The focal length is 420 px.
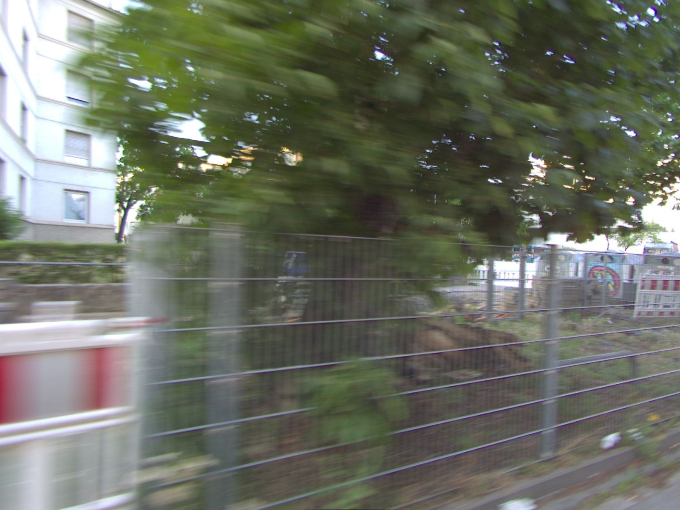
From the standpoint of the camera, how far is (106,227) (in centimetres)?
2415

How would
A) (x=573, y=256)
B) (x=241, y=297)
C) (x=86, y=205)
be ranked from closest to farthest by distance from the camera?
(x=241, y=297), (x=573, y=256), (x=86, y=205)

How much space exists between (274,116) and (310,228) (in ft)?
1.79

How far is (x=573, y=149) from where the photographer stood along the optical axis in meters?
2.88

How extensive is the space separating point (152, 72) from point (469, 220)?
2.04 m

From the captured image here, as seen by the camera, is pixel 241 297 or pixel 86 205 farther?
pixel 86 205

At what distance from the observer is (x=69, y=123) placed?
2.21 m

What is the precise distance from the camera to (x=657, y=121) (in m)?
2.36

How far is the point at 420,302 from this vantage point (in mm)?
2296

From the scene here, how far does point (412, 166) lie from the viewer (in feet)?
7.79

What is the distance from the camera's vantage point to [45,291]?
7.06 metres

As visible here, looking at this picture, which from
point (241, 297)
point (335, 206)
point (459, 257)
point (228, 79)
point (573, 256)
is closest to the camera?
point (228, 79)

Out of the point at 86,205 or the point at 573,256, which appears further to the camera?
the point at 86,205

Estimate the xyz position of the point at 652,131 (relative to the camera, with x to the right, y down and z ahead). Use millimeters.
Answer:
(1888, -720, 2480)

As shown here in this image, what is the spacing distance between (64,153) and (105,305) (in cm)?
1992

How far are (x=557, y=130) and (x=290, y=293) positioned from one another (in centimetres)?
197

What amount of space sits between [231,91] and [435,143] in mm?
1533

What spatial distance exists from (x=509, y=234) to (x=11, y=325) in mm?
3849

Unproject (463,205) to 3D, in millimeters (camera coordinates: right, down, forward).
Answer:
(727, -277, 2429)

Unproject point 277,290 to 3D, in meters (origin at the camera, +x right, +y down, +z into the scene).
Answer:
(-0.31, 0.17, 2.09)

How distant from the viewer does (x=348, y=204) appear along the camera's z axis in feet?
7.44

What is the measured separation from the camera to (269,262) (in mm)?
2154
